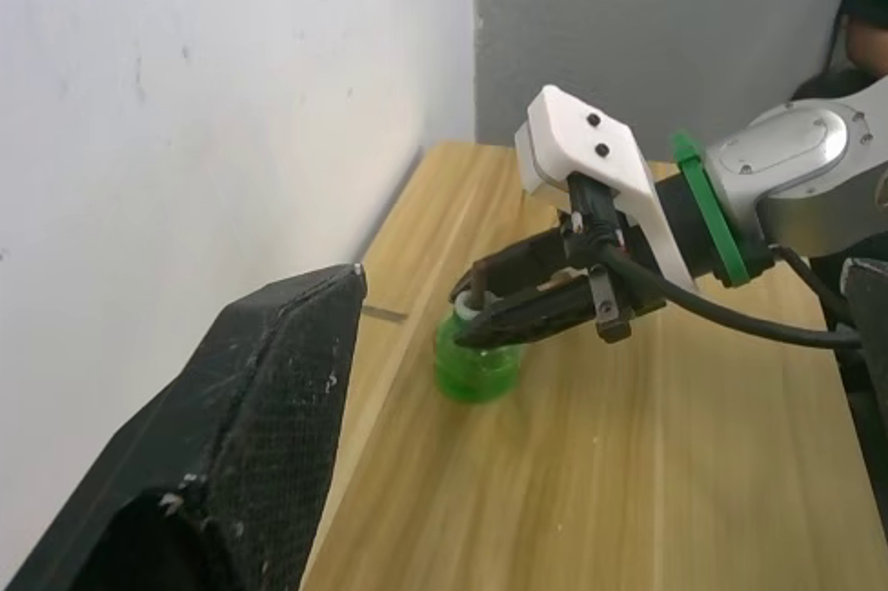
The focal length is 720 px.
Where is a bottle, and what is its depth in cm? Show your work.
Position in the image: (474, 368)
Edge pixels: (436, 346), (513, 386)
Apparent size = sqrt((513 - 436)^2 + (386 - 346)^2) = 87 px
Real size: about 4.3 cm
Depth = focal length * real size / apparent size = 720 * 4.3 / 87 = 35.6 cm
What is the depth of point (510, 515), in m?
0.301
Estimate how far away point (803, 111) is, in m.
0.287
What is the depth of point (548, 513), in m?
0.302
